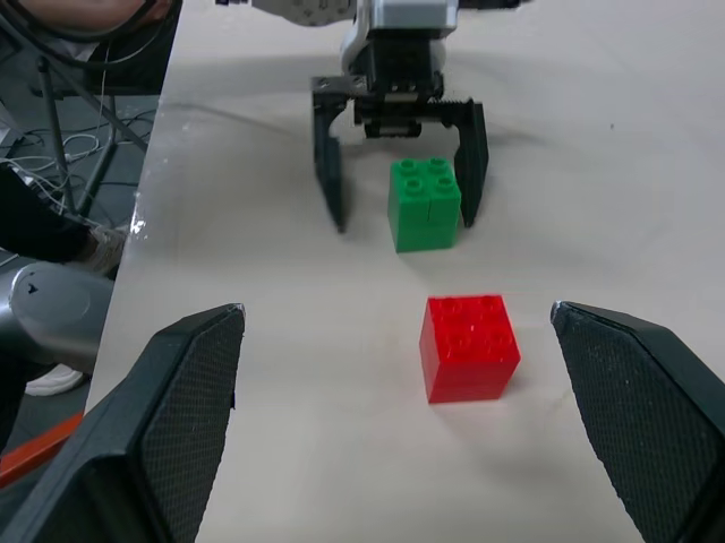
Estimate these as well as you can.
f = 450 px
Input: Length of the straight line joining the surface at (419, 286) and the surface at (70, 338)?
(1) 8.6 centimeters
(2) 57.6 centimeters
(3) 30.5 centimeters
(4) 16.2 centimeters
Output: (3)
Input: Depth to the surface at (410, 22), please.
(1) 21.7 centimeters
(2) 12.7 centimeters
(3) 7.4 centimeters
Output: (1)
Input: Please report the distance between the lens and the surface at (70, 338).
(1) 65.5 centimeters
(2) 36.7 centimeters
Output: (2)
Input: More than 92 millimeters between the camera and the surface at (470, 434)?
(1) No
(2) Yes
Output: (2)
